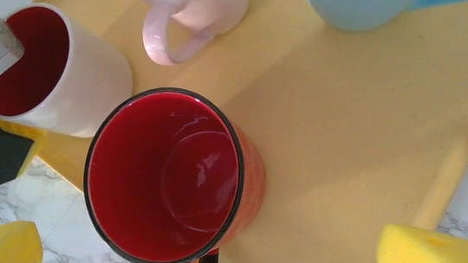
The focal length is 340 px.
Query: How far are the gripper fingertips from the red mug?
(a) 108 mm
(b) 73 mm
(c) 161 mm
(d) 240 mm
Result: c
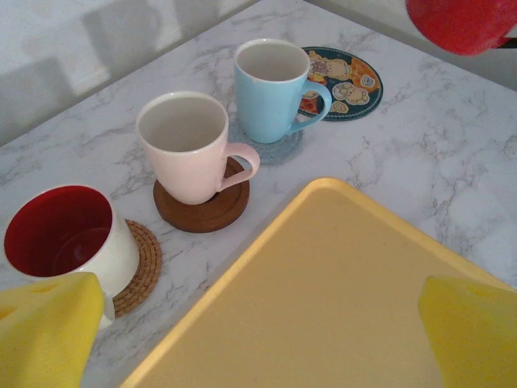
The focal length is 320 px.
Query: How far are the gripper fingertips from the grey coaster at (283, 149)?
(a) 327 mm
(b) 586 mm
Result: a
